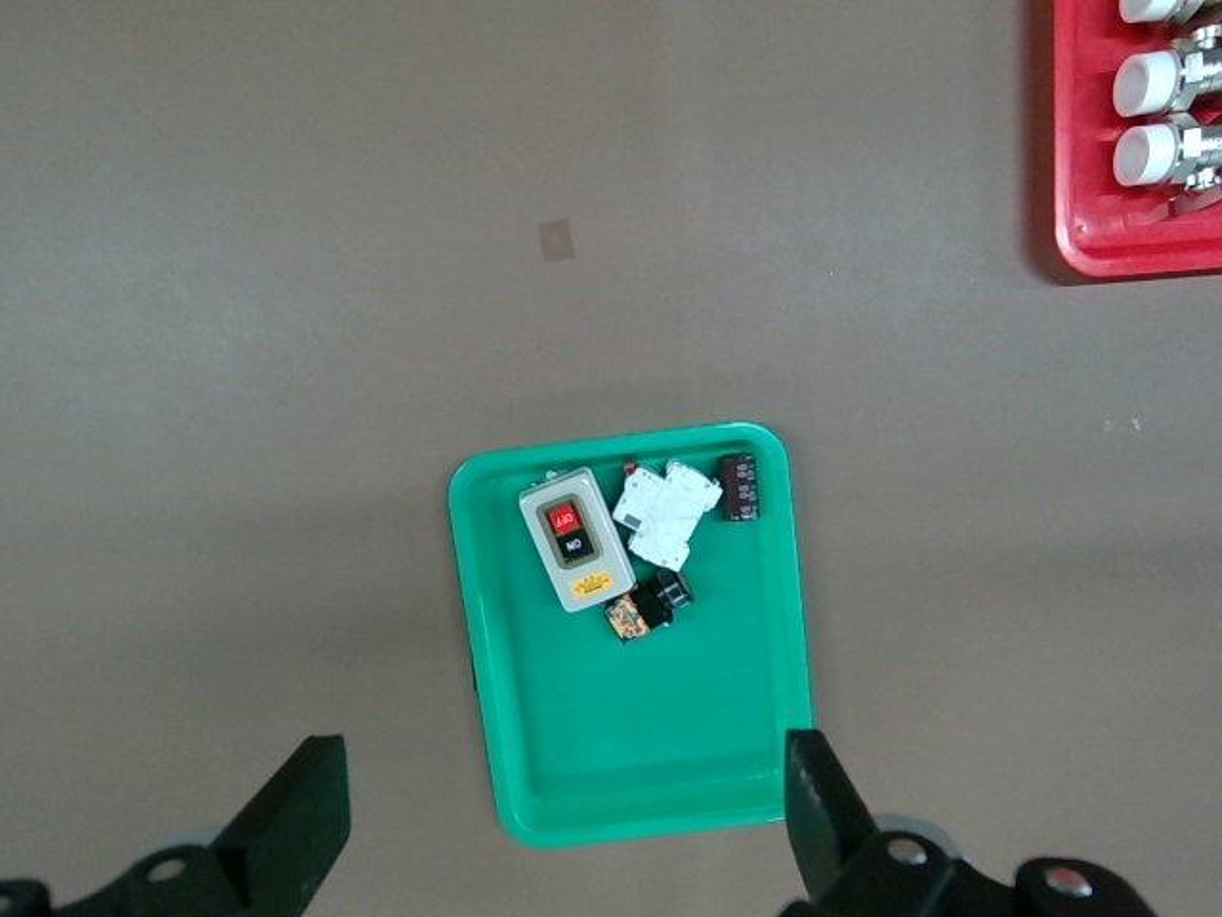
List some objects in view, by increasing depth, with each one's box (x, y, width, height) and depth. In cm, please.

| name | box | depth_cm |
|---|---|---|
| metal fitting with white cap | [1113, 25, 109, 92] | 51.5 |
| white plastic part | [1113, 50, 67, 67] | 51.8 |
| metal fitting with white cap | [1113, 113, 109, 99] | 52.0 |
| white plastic part | [1113, 124, 67, 63] | 52.6 |
| white plastic part | [613, 460, 109, 111] | 56.4 |
| red plastic tray | [1054, 0, 168, 277] | 56.5 |
| small black electronic component | [718, 453, 42, 69] | 57.2 |
| small black electronic component | [605, 569, 88, 73] | 58.1 |
| green plastic tray | [449, 422, 364, 424] | 62.5 |

